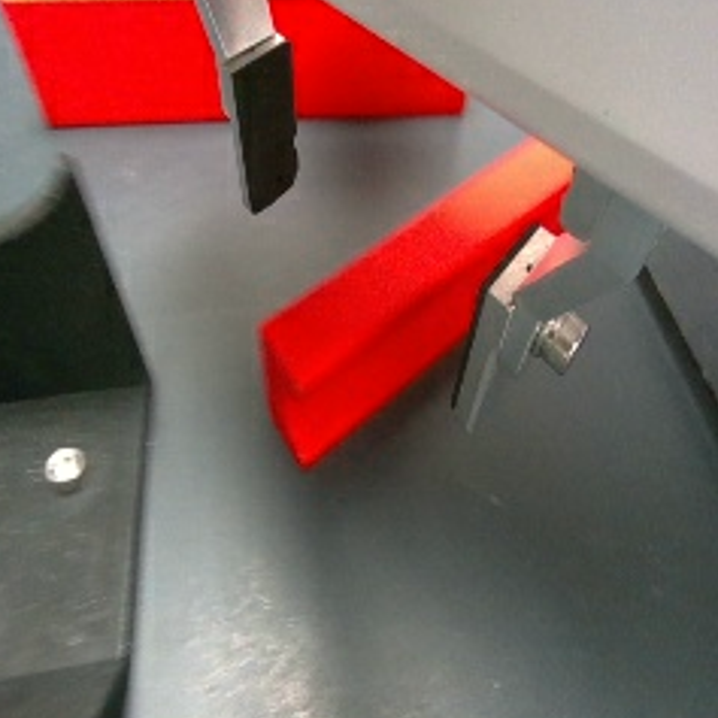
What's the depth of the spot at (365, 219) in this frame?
22.5 cm.
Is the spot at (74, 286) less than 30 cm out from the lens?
Yes.
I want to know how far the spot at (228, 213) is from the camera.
22.3 cm.
